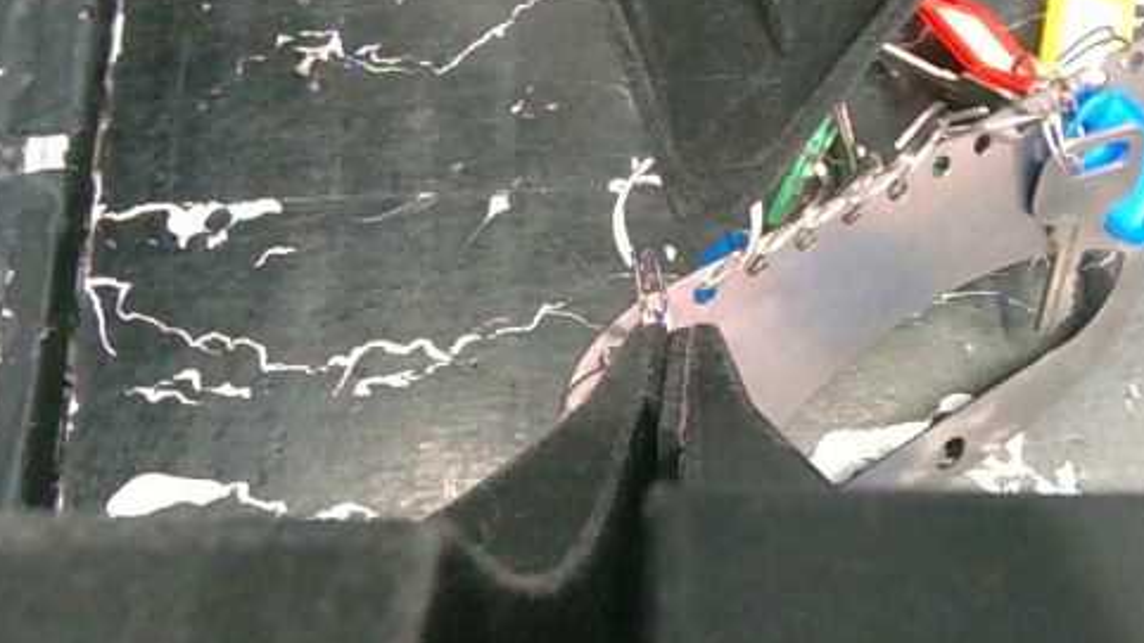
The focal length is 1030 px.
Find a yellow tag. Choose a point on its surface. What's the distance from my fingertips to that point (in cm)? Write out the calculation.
Where the fingertips would meet: pixel (671, 346), depth ≈ 14.9 cm
Yellow tag: pixel (1090, 1), depth ≈ 24.9 cm
Forward = object depth - fingertip depth = 24.9 - 14.9 = 10.0 cm
Right of the fingertips ≈ 9.6 cm
Down from the fingertips ≈ -7.2 cm
Distance = sqrt(forward^2 + right^2 + down^2) = sqrt(10.0^2 + 9.6^2 + (-7.2)^2) = 15.6 cm
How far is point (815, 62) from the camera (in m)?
0.135
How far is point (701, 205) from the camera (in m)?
0.152
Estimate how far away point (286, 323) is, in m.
0.238
